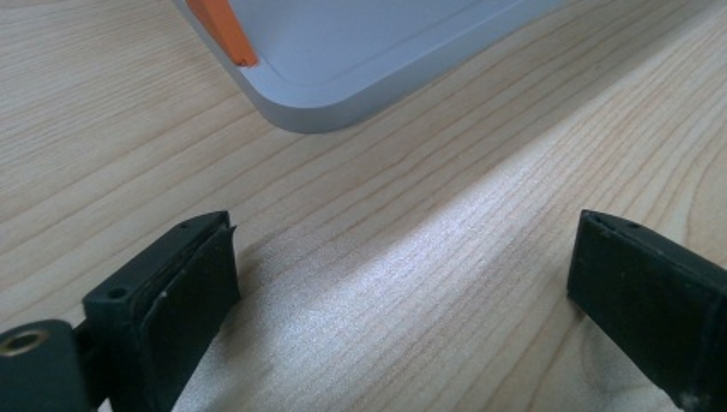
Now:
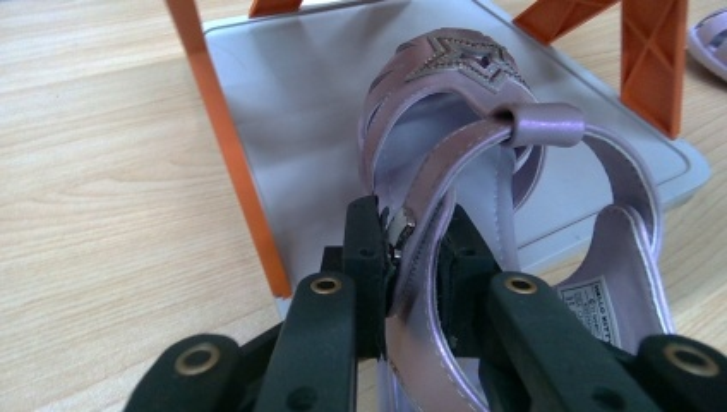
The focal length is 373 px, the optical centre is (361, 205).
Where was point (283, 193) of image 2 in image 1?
out of view
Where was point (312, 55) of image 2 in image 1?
out of view
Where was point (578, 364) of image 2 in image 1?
on the gripper
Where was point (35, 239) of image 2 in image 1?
out of view
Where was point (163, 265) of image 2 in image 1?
[94, 79]
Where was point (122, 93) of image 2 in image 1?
out of view
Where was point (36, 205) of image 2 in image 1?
out of view
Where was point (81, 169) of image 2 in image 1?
out of view
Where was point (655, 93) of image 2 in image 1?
out of view
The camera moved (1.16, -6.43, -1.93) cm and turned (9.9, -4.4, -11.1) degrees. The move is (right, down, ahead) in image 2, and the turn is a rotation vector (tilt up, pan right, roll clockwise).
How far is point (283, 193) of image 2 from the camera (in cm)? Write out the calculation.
Match in image 1: out of view, so can't triangulate
Depth ≈ 18.0 cm
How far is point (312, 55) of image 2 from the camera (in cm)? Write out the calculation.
Match in image 1: out of view, so can't triangulate
Depth ≈ 25.6 cm
